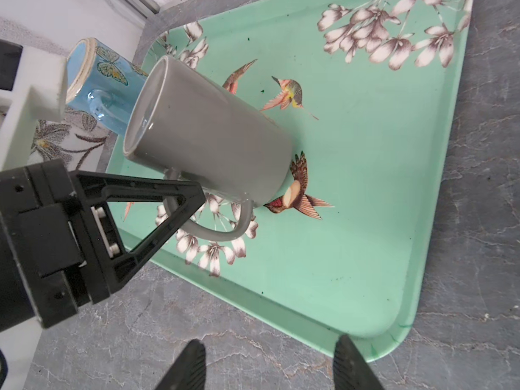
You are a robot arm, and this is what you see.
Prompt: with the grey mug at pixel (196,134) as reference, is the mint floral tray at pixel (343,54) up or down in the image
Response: Up.

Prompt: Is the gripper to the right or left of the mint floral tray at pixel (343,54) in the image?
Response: Left.

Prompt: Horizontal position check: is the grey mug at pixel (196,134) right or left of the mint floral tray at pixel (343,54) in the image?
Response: Left.

